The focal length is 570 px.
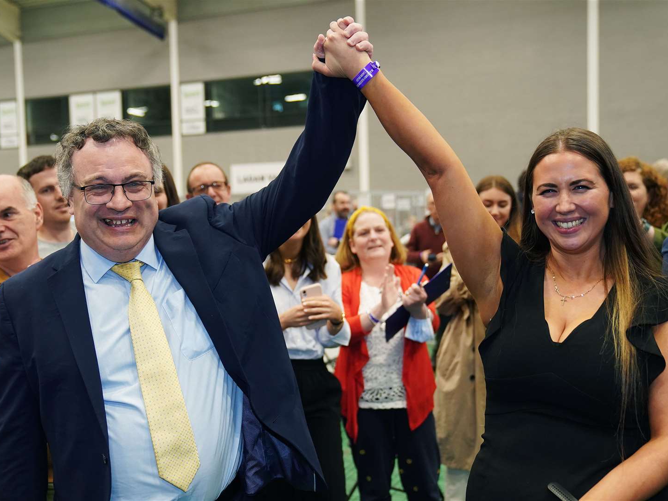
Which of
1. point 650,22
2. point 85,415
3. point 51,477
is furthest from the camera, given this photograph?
point 650,22

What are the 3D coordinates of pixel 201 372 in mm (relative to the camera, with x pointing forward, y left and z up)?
(1548, 357, -328)

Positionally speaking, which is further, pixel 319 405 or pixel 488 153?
pixel 488 153

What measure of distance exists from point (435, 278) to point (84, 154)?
1700 mm

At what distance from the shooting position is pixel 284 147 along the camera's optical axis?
12.5 meters

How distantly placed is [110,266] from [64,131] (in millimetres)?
433

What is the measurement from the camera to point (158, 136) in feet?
43.5

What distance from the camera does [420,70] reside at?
11.5 meters

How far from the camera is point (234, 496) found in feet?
5.36

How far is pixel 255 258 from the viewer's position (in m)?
1.64

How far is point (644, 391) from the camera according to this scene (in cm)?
140

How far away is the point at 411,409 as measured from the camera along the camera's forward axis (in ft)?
9.64

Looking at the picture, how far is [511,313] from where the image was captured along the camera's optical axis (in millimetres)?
1583

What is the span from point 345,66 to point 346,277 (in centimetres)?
198

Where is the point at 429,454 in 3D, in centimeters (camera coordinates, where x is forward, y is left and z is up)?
(298, -50, -106)

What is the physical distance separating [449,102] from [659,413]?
10.6m

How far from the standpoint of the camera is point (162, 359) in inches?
59.4

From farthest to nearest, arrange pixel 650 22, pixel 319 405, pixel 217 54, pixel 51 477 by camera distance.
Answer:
pixel 217 54 → pixel 650 22 → pixel 319 405 → pixel 51 477

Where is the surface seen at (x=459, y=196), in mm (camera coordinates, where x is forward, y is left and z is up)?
(1534, -335, 144)

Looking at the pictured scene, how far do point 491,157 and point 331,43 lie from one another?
10.3 m

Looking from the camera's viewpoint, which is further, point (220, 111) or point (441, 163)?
point (220, 111)

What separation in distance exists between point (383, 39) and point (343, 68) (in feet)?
36.0
